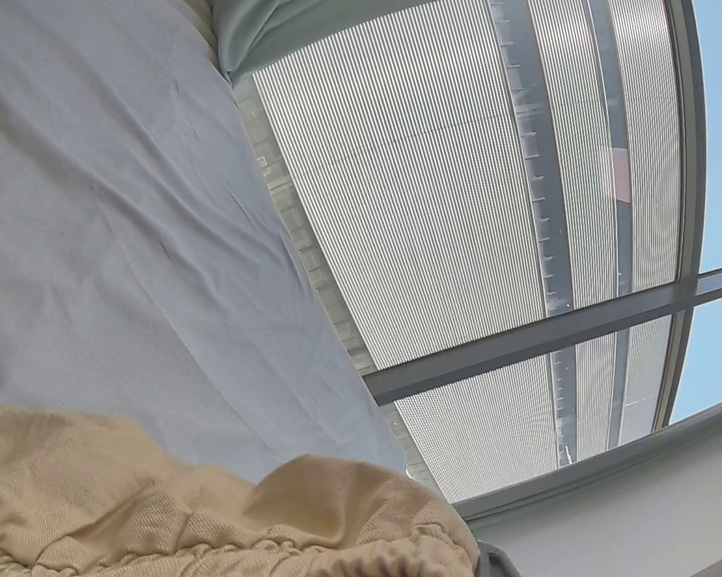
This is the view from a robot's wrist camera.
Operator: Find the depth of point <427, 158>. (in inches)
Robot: I'd say 44.5 inches.
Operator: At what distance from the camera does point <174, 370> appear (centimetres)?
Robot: Point <174, 370> sits about 47.6 centimetres away.
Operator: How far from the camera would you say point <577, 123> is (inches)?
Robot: 40.4 inches from the camera.
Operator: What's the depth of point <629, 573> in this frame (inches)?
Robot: That's 36.7 inches.
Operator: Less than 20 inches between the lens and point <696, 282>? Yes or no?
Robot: No.
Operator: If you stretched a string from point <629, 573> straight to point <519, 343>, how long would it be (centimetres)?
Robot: Somewhere around 143.2 centimetres.
